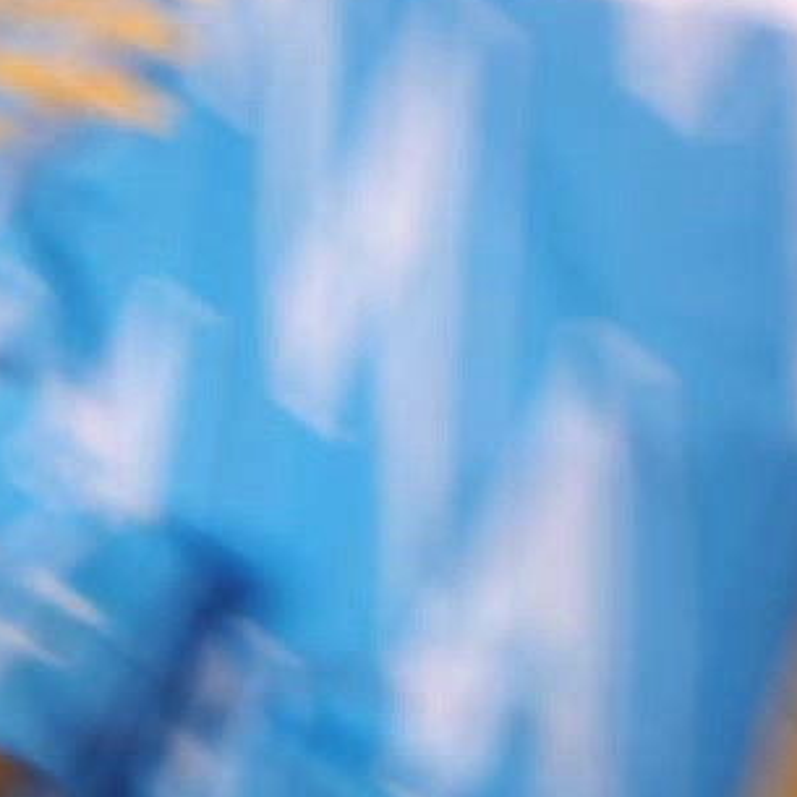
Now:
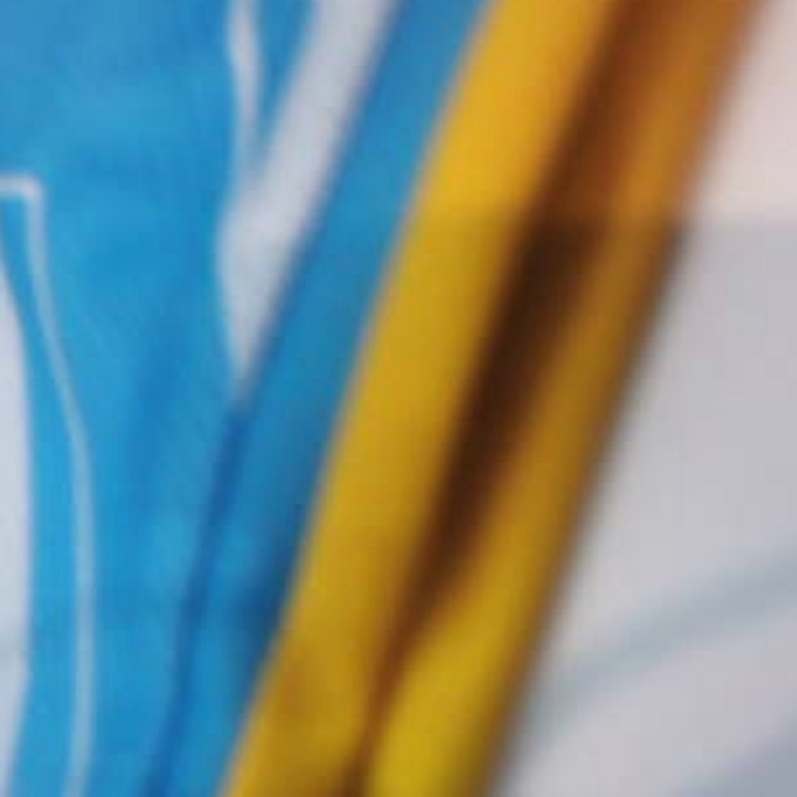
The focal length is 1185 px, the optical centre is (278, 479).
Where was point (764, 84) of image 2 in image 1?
out of view
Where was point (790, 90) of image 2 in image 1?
out of view
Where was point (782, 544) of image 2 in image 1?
out of view
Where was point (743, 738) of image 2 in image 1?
out of view
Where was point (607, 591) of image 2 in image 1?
out of view
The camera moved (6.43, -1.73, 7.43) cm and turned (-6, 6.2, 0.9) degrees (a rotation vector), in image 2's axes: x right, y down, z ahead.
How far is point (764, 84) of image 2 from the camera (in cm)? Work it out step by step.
Same point in image 1: out of view, so can't triangulate
Depth ≈ 10.5 cm
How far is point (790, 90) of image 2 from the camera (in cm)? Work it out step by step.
Same point in image 1: out of view, so can't triangulate
Depth ≈ 10.4 cm
